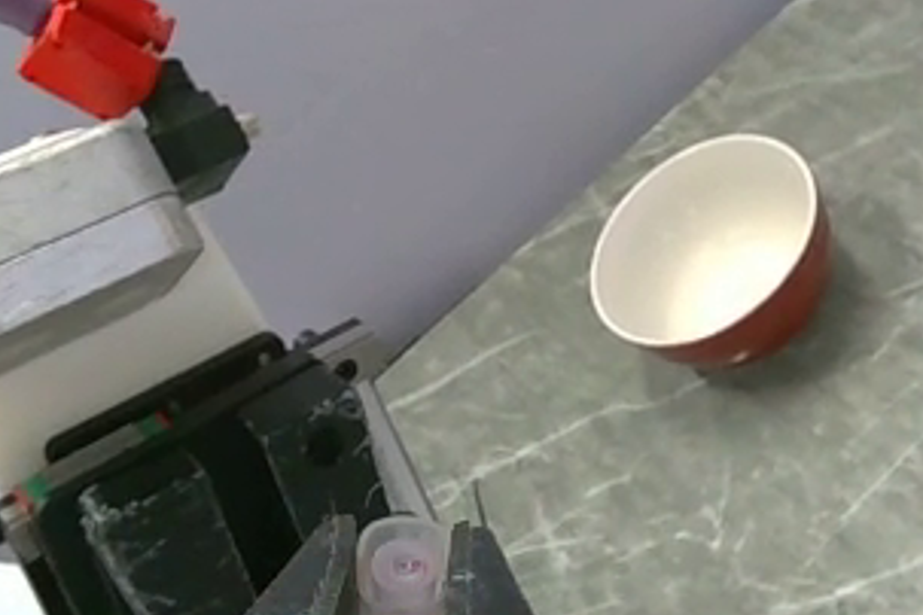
**Is the red bowl at (711,260) too wide for gripper fingers that max out at 8 centimetres?**
yes

**In this wrist photo, which way must the red bowl at (711,260) be shifted sideways to sit at the horizontal centre?**
left

